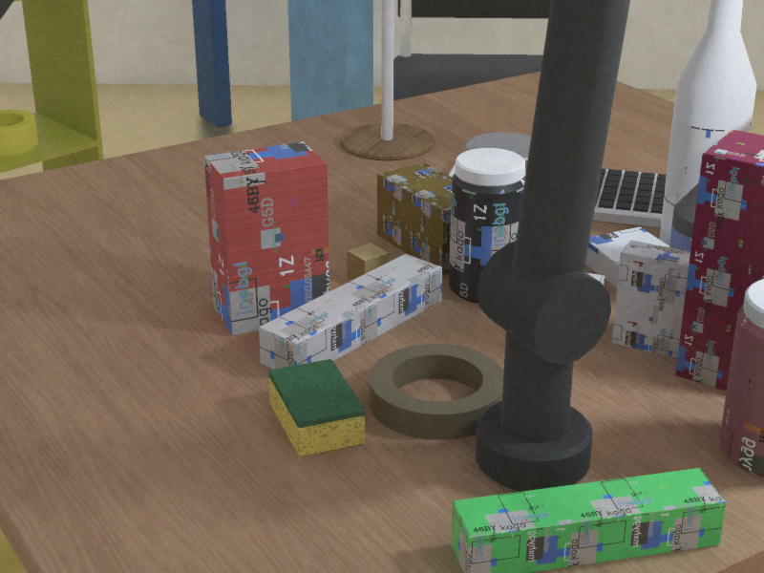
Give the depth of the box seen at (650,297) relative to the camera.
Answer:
It's 44.3 inches away.
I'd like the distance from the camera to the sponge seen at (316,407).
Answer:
39.5 inches or so.
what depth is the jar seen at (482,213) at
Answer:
Depth: 46.6 inches.
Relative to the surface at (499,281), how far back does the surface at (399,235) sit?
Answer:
It's 16.2 inches deeper.
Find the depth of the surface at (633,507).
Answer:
The surface at (633,507) sits about 34.6 inches away.
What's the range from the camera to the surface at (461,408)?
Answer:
40.1 inches from the camera.
